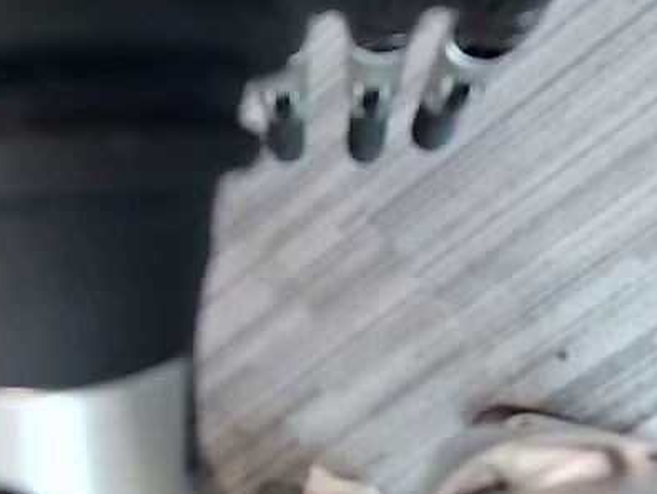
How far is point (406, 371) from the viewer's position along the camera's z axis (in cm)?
57.4

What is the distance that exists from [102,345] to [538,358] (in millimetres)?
562

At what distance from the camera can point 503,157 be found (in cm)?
61.9

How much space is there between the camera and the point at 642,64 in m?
0.61

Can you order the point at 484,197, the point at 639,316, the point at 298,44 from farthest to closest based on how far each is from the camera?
1. the point at 484,197
2. the point at 639,316
3. the point at 298,44

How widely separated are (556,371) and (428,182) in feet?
0.84

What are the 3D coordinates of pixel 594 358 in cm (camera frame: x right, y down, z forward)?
(26.9, 11.4, 53.1)

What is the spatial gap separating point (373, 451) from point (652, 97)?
19.70 inches

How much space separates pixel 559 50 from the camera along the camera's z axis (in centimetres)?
63.8

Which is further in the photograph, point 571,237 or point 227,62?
point 571,237

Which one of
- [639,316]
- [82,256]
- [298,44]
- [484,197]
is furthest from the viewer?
[484,197]

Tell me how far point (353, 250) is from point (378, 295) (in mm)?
66

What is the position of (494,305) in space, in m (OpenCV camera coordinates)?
(0.183, 0.065, 0.572)

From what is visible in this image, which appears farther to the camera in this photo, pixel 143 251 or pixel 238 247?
pixel 238 247

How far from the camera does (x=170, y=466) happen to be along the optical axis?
0.06 meters

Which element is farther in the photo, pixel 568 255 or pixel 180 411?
pixel 568 255

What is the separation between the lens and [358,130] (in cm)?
16.9

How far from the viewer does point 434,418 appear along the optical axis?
1.811 feet

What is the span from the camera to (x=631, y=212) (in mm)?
565

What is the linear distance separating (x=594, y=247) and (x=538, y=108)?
17.8cm

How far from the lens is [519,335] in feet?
1.82

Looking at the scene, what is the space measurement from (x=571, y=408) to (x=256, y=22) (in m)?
0.56

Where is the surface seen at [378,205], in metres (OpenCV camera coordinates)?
(0.061, -0.052, 0.642)
